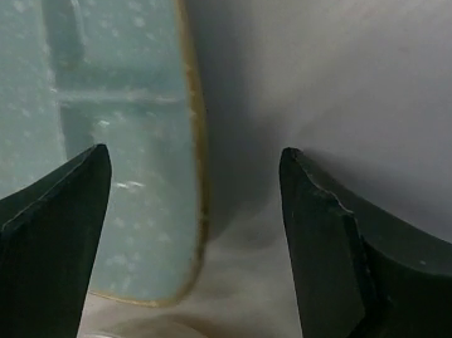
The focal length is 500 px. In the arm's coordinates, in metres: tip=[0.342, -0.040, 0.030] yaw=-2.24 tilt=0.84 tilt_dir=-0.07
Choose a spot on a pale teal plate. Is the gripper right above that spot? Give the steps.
Pale teal plate: at (10, 23)
Where the gripper would land: (196, 161)
Offset right in the image ≈ -0.094 m
Offset up in the image ≈ 0.038 m
Image right, in the arm's axes = (cos(yaw), sin(yaw)) = (cos(-2.24), sin(-2.24)) = (-0.620, -0.784)
Image up, in the arm's axes = (-sin(yaw), cos(yaw)) = (0.784, -0.620)
Move = offset right × image right + offset up × image up = -0.094 × (-0.620, -0.784) + 0.038 × (0.784, -0.620) = (0.088, 0.050) m
Goal = tip + move = (0.342, -0.040) + (0.088, 0.050) = (0.430, 0.010) m
Length of the move = √(0.088² + 0.050²) = 0.101 m
Lined up (within 0.02 m)? 0.101 ≥ 0.02, so no
